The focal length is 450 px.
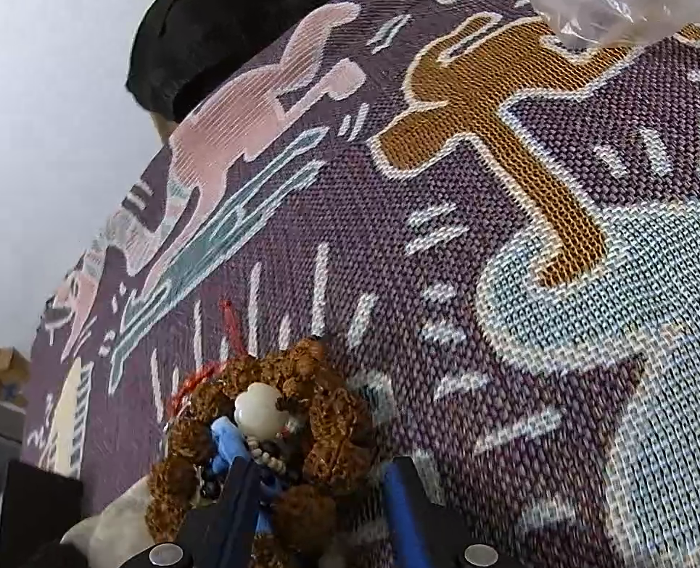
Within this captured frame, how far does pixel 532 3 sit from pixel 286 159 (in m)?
0.175

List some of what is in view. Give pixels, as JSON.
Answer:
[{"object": "brown bracelet", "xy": [304, 511]}]

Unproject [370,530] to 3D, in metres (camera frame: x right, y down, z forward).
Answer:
(0.007, 0.072, 0.117)

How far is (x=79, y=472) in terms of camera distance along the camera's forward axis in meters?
0.265

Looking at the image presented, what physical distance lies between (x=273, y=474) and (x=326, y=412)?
25 mm

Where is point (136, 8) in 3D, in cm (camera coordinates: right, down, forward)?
(-68.4, -97.6, 118.2)

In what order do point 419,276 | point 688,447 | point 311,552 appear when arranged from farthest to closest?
point 419,276 > point 311,552 > point 688,447

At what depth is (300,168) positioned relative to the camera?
0.832 feet

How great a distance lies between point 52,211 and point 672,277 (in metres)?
2.014

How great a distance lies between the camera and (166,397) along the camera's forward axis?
22.8cm

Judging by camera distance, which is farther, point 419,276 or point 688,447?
point 419,276

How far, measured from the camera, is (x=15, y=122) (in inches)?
50.31

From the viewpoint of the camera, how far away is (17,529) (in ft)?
0.625

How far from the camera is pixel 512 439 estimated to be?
4.23 inches

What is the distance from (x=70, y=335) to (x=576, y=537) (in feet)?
1.668

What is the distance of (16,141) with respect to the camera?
1.324 meters

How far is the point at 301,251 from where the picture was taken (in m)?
0.212

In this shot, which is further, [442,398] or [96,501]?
[96,501]
